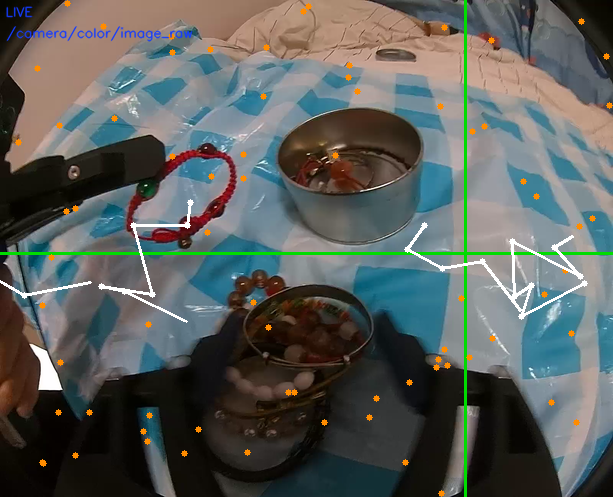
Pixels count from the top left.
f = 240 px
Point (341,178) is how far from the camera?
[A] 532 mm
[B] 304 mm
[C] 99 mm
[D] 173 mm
[D]
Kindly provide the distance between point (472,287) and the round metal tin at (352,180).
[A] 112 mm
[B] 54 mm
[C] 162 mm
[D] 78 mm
[A]
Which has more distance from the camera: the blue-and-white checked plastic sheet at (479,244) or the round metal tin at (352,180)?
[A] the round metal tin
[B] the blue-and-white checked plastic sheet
[A]
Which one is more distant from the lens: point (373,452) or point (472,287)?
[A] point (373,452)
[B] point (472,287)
[B]
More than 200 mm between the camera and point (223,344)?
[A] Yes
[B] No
[B]
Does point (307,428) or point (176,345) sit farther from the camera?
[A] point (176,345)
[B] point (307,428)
[A]
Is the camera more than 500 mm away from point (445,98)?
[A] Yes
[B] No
[B]
